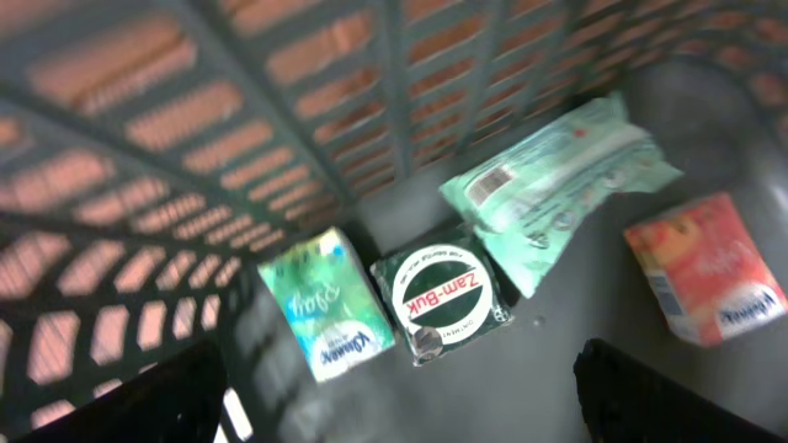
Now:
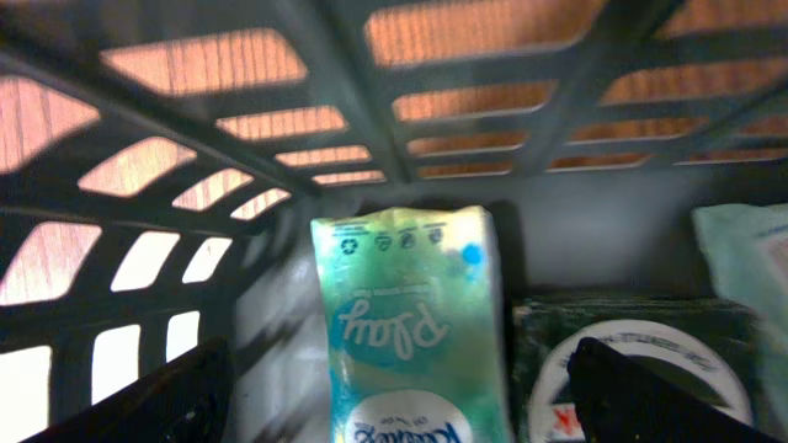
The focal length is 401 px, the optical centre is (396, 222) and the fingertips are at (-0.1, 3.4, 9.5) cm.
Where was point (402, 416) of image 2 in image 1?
[336, 338]
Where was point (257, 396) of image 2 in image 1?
[266, 380]
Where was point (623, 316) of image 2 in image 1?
[417, 249]
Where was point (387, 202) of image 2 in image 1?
[293, 245]
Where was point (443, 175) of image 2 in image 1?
[312, 220]
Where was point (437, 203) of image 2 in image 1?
[315, 234]
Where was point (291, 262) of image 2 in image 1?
[256, 299]
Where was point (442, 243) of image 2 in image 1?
[322, 251]
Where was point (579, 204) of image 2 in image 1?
[386, 206]
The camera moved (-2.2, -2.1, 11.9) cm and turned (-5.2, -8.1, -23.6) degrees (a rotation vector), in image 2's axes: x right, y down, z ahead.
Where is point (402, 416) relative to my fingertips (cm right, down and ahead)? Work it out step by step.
In image 1: (336, 338)
Lens distortion: small
With the camera's turn undone = (336, 338) rotated by (5.2, 8.1, 23.6) degrees = (360, 278)
Parallax in y = 278 - 416 = -138 px
Pixels from centre = 278 - 222 = 56 px
Depth = (focal length × move down - pixels from centre × move ahead) / parallax = (401 × (-2.1) - 56 × 11.9) / (-138) = (-842.1 - 666.4) / (-138) = -1508.5 / (-138) = 10.9 cm
Right of the camera = (x - centre x) × depth / focal length = (402 - 396) × 10.9 / 401 = 0.2 cm
Down from the camera = (y - centre y) × depth / focal length = (416 - 222) × 10.9 / 401 = 5.3 cm
Offset = (right, down, depth) - fingertips = (0.2, 5.3, 10.9) - (-0.1, 3.4, 9.5) = (0.3, 1.9, 1.4) cm
Between the fingers? no
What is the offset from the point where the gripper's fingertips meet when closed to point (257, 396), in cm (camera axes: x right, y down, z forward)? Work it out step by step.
In image 1: (266, 380)
Lens distortion: small
With the camera's turn undone = (266, 380) rotated by (5.2, 8.1, 23.6) degrees = (286, 285)
Parallax in y = 285 - 396 = -111 px
Pixels from centre = 285 - 222 = 63 px
Depth = (focal length × move down - pixels from centre × move ahead) / parallax = (401 × (-2.1) - 63 × 11.9) / (-111) = (-842.1 - 749.7) / (-111) = -1591.8 / (-111) = 14.3 cm
Right of the camera = (x - centre x) × depth / focal length = (257 - 396) × 14.3 / 401 = -5.0 cm
Down from the camera = (y - centre y) × depth / focal length = (396 - 222) × 14.3 / 401 = 6.2 cm
Offset = (right, down, depth) - fingertips = (-5.0, 6.2, 14.3) - (-0.1, 3.4, 9.5) = (-4.9, 2.8, 4.8) cm
Between the fingers? no
